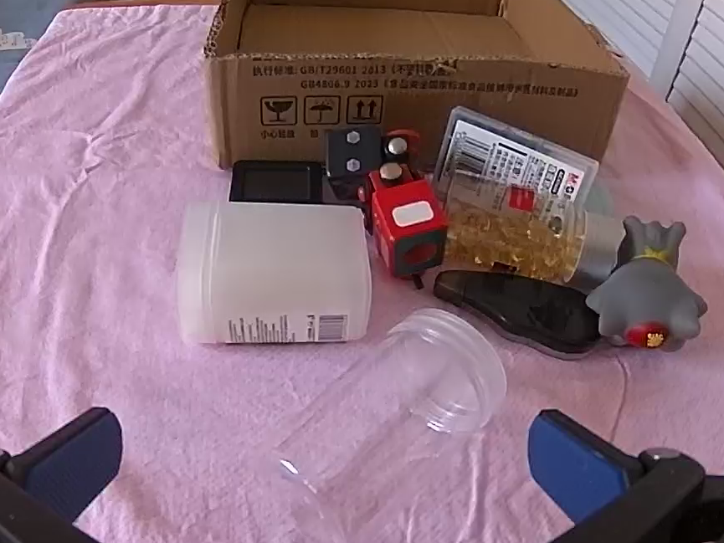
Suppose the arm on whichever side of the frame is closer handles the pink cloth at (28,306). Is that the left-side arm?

yes

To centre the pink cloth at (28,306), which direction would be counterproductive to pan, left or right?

right

